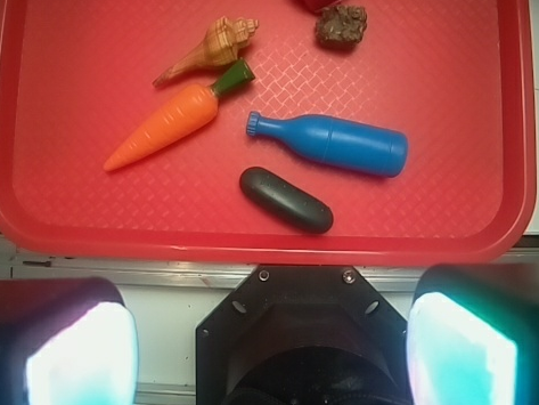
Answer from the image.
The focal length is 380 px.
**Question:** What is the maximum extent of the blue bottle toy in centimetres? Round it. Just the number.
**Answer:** 11

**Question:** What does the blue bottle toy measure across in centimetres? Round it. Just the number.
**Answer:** 3

